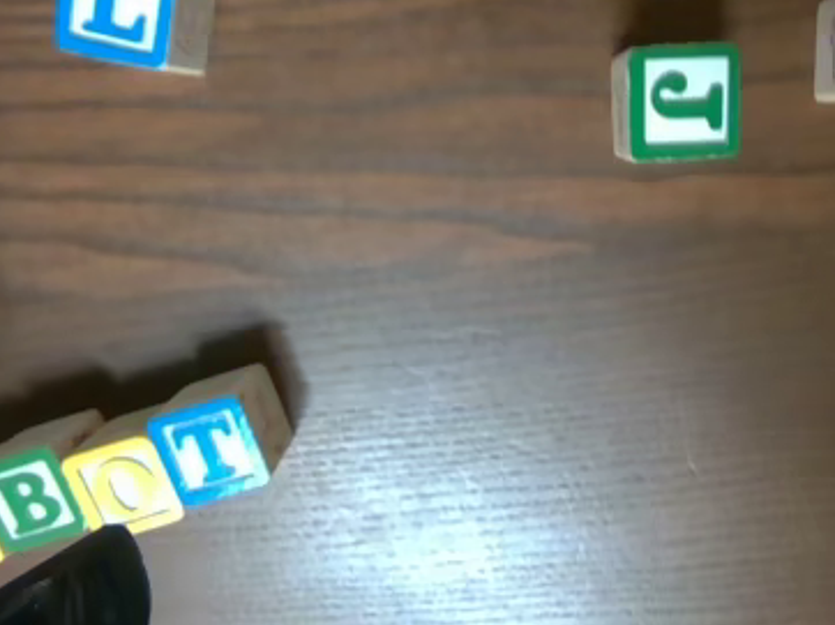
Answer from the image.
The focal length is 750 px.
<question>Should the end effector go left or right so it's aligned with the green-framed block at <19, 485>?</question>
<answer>left</answer>
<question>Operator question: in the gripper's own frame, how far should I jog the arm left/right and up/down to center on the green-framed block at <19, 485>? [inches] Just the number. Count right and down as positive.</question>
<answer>[-5.6, 2.8]</answer>
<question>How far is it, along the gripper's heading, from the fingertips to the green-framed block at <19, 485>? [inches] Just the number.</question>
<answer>4.2</answer>
